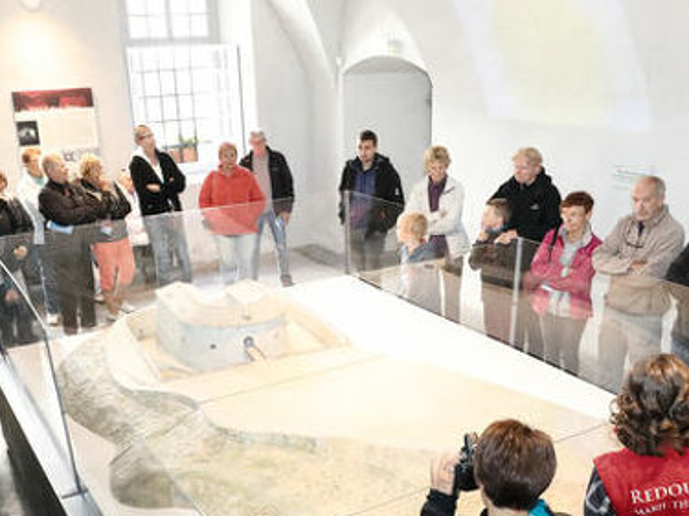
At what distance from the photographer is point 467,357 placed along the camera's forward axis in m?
4.97

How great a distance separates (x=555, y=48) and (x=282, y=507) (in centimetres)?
539

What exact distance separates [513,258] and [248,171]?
3.21 meters

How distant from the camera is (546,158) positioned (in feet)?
25.8

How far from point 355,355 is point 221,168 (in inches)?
127

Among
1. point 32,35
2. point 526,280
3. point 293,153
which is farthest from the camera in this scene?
point 293,153

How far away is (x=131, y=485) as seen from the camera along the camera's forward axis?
288 centimetres

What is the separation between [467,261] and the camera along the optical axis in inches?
218

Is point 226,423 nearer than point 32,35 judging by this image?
Yes

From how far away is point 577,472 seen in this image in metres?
3.32

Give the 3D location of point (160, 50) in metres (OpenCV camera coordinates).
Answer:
(-2.53, -2.79, 11.55)

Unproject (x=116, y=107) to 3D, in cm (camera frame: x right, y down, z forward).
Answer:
(-294, -188, 1072)

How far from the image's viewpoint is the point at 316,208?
7.53 metres

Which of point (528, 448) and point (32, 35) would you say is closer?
point (528, 448)

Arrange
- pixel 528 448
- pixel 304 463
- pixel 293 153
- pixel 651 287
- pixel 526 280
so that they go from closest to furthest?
pixel 528 448
pixel 304 463
pixel 651 287
pixel 526 280
pixel 293 153

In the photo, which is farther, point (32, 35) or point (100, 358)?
point (32, 35)

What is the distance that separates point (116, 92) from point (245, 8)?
2226 millimetres

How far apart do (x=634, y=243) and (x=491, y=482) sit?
11.1 feet

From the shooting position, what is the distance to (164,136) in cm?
1173

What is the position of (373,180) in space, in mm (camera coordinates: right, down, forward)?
(254, -645, 7272)

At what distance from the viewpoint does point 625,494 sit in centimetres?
213

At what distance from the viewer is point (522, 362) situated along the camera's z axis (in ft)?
16.1

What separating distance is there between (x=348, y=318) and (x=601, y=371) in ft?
5.96
